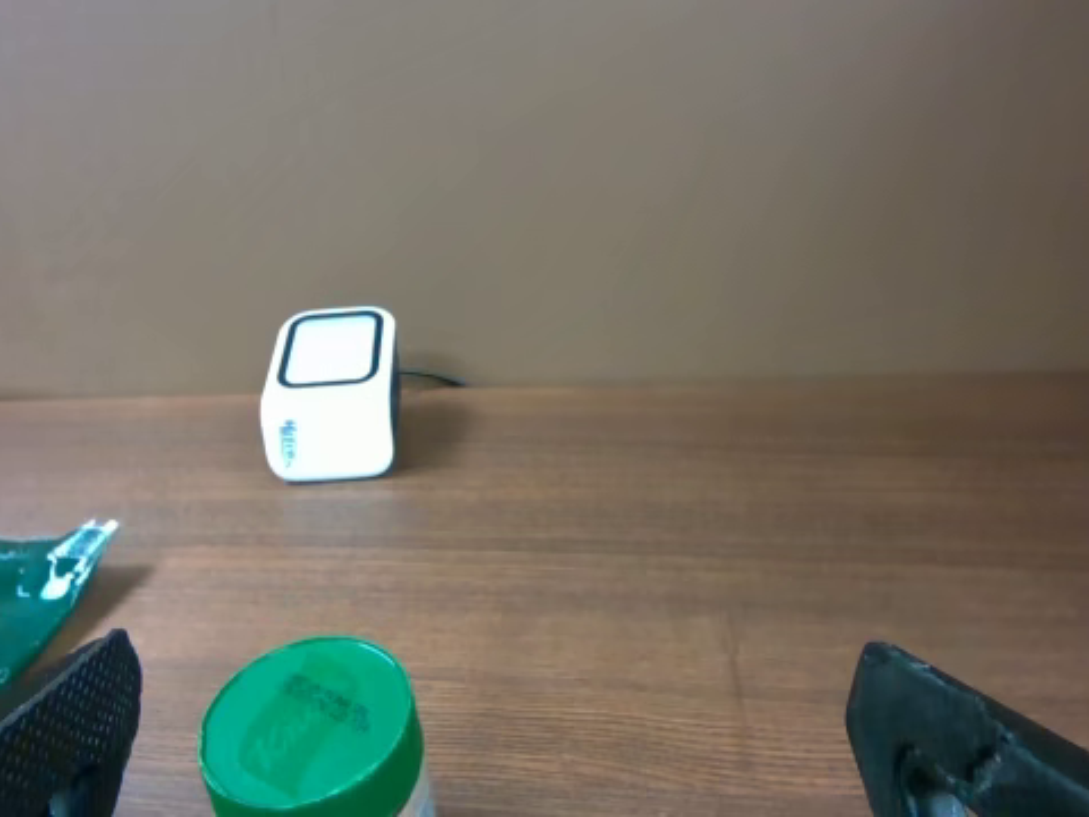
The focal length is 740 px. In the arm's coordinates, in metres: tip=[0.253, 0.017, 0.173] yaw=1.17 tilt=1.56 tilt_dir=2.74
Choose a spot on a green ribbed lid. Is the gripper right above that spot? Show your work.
Green ribbed lid: pixel (311, 747)
Spot straight below the gripper: below the image
Gap right in the image ≈ -0.060 m
Gap up in the image ≈ 0.078 m
Image right, in the arm's axes = (cos(yaw), sin(yaw)) = (cos(1.17), sin(1.17)) = (0.390, 0.921)
Image up, in the arm's axes = (-sin(yaw), cos(yaw)) = (-0.921, 0.390)
Move = gap right · image right + gap up · image up = -0.060 · (0.390, 0.921) + 0.078 · (-0.921, 0.390) = (-0.095, -0.025) m
Target = tip + move = (0.253, 0.017) + (-0.095, -0.025) = (0.158, -0.008) m
Length of the move = √((-0.095)² + (-0.025)²) = 0.098 m
Lined up (within 0.02 m)? 0.098 ≥ 0.02, so no
